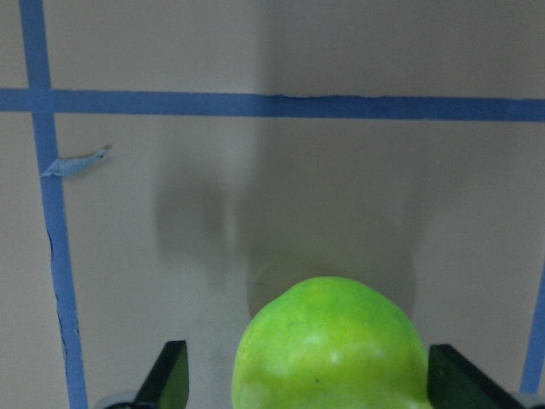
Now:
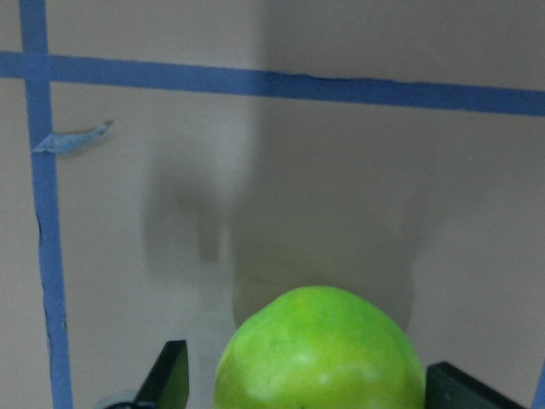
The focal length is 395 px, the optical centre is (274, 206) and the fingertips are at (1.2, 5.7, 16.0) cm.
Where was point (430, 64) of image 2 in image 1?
[394, 79]
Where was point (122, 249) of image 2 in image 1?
[129, 258]
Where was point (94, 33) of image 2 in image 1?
[92, 68]
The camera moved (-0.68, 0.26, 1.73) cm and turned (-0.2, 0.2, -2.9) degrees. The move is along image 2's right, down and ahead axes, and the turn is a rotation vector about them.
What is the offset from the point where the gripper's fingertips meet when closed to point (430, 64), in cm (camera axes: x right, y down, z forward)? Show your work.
Match in image 1: (394, 79)
Lens distortion: small
Corrected for the turn = (394, 79) rotated by (0.2, -0.2, 2.9) degrees = (399, 84)
Shift in x = 399 - 430 = -31 px
Pixels from centre = 399 - 274 = 125 px
Depth = (focal length × move right - pixels from centre × move ahead) / shift = (395 × (-0.68) - 125 × 1.73) / (-31) = (-268.6 - 216.25) / (-31) = -484.85 / (-31) = 15.6 cm
Right of the camera = (x - centre x) × depth / focal length = (430 - 274) × 15.6 / 395 = 6.2 cm
Down from the camera = (y - centre y) × depth / focal length = (64 - 206) × 15.6 / 395 = -5.6 cm
From the fingertips = (right, down, depth) - fingertips = (6.2, -5.6, 15.6) - (1.2, 5.7, 16.0) = (5.0, -11.3, -0.4) cm
Is that point where the fingertips would close? no
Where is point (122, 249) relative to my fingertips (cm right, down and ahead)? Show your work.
Match in image 1: (129, 258)
Lens distortion: small
Corrected for the turn = (129, 258) rotated by (0.2, -0.2, 2.9) degrees = (125, 249)
Shift in x = 125 - 122 = 3 px, too small to triangulate
Depth ≈ 17.2 cm
Right of the camera = (x - centre x) × depth / focal length = (122 - 274) × 17.2 / 395 = -6.6 cm
Down from the camera = (y - centre y) × depth / focal length = (249 - 206) × 17.2 / 395 = 1.9 cm
From the fingertips = (right, down, depth) - fingertips = (-6.6, 1.9, 17.2) - (1.2, 5.7, 16.0) = (-7.8, -3.8, 1.2) cm
Is that point where the fingertips would close? no
